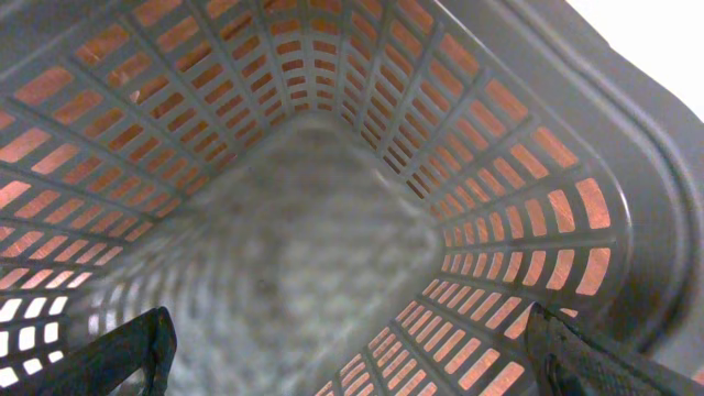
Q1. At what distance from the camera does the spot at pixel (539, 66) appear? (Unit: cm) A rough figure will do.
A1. 16 centimetres

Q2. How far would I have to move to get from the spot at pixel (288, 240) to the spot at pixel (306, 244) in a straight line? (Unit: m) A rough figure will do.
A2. 0.02 metres

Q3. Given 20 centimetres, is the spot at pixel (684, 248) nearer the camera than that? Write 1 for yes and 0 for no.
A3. 1

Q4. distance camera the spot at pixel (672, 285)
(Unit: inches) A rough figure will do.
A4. 6 inches

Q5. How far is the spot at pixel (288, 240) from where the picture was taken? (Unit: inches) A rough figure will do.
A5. 15 inches

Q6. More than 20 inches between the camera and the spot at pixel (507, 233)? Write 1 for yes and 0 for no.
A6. 0

